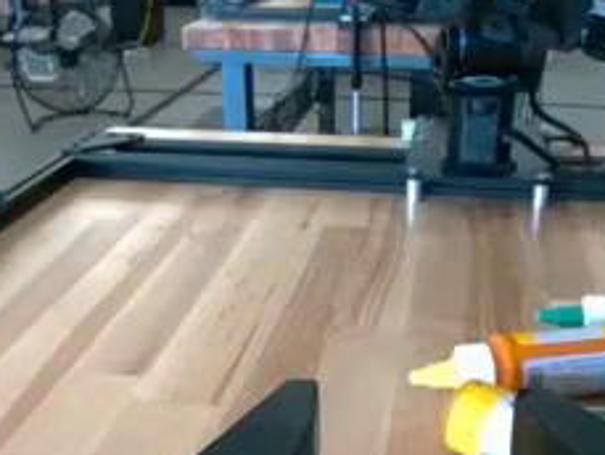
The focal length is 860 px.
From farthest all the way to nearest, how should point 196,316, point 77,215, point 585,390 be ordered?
point 77,215 → point 196,316 → point 585,390

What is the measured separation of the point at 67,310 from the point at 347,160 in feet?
1.107

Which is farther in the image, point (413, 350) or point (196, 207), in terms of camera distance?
point (196, 207)

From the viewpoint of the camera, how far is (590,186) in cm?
70.8

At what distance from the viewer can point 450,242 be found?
606 mm

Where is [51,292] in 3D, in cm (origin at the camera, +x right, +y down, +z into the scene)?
(-15.5, 4.1, 54.0)

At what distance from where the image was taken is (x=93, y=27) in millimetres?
4106

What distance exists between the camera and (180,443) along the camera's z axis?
15.20 inches

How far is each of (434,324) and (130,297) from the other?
0.609 feet

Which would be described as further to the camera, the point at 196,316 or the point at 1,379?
the point at 196,316

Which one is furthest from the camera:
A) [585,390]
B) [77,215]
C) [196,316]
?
[77,215]

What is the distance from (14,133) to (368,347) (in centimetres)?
341.5

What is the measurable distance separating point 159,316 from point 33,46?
152.11 inches

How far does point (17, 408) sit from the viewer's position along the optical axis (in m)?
0.414

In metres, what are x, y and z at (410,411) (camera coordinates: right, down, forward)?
(0.052, 0.087, 0.399)

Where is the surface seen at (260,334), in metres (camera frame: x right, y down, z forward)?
(-0.023, 0.060, 0.476)

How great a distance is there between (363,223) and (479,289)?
0.469 feet

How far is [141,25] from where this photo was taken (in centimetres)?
426.7

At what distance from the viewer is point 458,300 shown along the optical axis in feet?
1.683

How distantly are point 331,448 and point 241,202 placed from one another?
0.346m

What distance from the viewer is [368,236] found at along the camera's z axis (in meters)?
0.621

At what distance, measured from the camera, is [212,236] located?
62.8 cm
